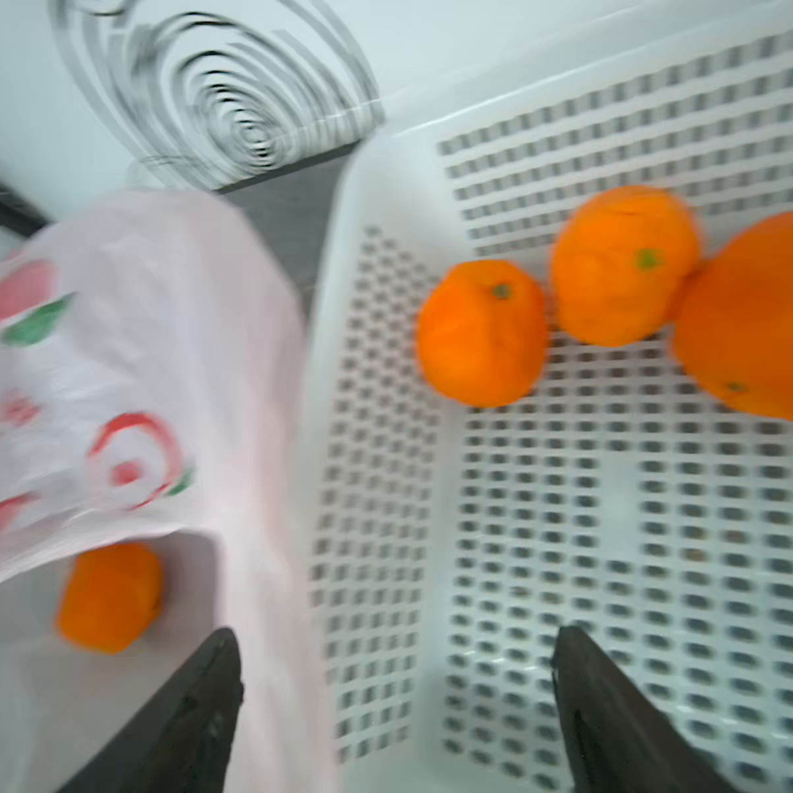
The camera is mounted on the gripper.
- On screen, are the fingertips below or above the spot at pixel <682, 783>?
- Above.
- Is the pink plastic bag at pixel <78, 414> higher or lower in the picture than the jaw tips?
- Higher.
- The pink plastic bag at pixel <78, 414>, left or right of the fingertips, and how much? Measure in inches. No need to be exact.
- Left 6in.
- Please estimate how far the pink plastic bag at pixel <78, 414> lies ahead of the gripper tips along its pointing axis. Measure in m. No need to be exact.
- 0.12m.
